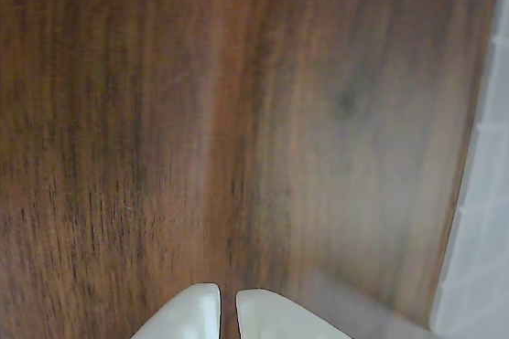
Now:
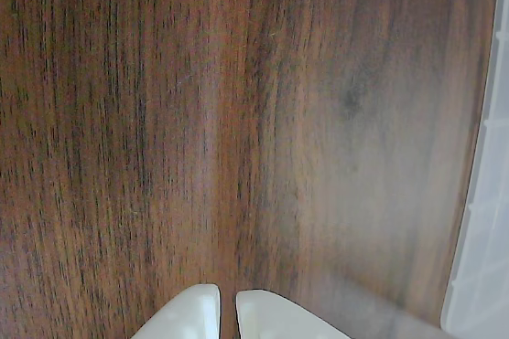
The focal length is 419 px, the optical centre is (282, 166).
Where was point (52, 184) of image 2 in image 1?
[47, 177]
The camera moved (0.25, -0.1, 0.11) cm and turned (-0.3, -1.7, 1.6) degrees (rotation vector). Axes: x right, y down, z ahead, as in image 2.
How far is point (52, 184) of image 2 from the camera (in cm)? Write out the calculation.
In image 1: (47, 177)
Lens distortion: too large to triangulate
Depth by eye ≈ 12.3 cm
